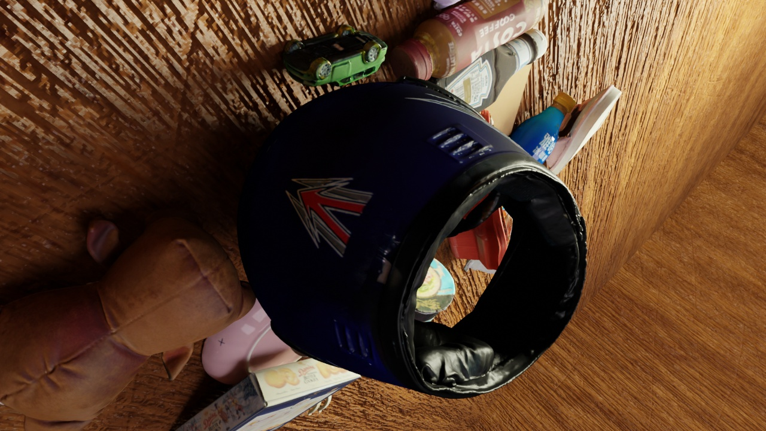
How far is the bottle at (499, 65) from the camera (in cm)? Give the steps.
Endpoints: (449, 92), (547, 39)
Real size ≈ 12.5 cm
Apparent size = √((547 - 449)² + (92 - 39)²) = 111 px
Focal length ≈ 550 px
Depth = focal length · real size / apparent size = 550 · 12.5 / 111 = 61.9 cm
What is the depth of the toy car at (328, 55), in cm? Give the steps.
Endpoints: (287, 72), (385, 43)
Real size ≈ 8.4 cm
Apparent size = √((385 - 287)² + (72 - 43)²) = 102 px
Depth = focal length · real size / apparent size = 550 · 8.4 / 102 = 45.3 cm
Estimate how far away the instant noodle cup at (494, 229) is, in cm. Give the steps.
Endpoints: (490, 114), (455, 257)
Real size ≈ 18.6 cm
Apparent size = √((490 - 455)² + (257 - 114)²) = 147 px
Depth = focal length · real size / apparent size = 550 · 18.6 / 147 = 69.6 cm
